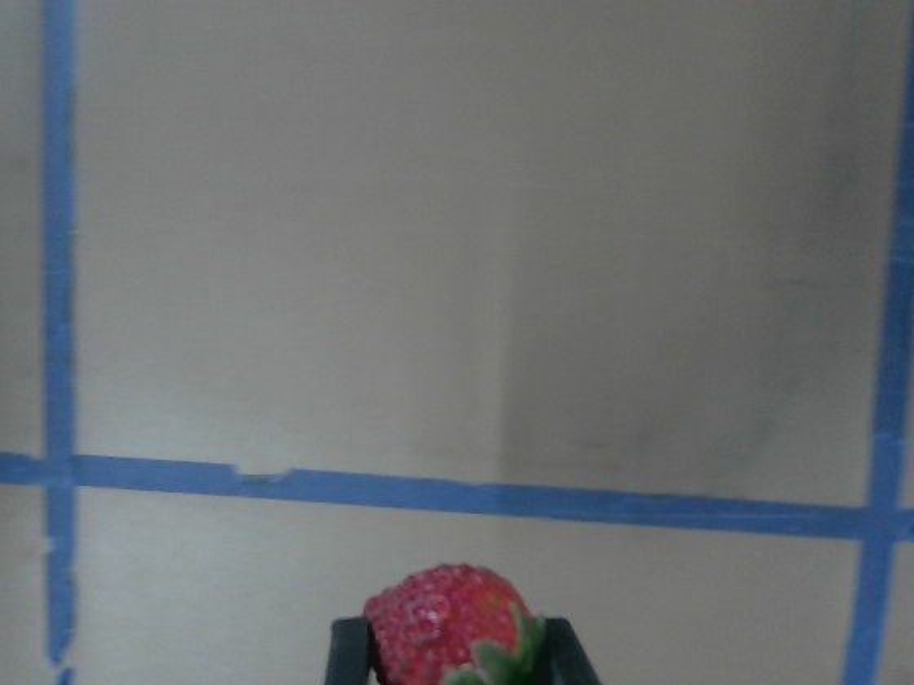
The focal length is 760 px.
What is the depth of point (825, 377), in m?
0.217
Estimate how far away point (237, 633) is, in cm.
23.7
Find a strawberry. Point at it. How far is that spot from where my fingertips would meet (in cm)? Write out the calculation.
Where the fingertips would meet: at (451, 666), depth ≈ 16.0 cm
Strawberry: at (459, 636), depth ≈ 13.4 cm
Ahead = object depth - fingertip depth = 13.4 - 16.0 = -2.6 cm
Right of the fingertips ≈ -0.1 cm
Down from the fingertips ≈ -1.5 cm
Total distance = sqrt(ahead^2 + right^2 + down^2) = sqrt((-2.6)^2 + (-0.1)^2 + (-1.5)^2) = 3.0 cm
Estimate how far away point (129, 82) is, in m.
0.218
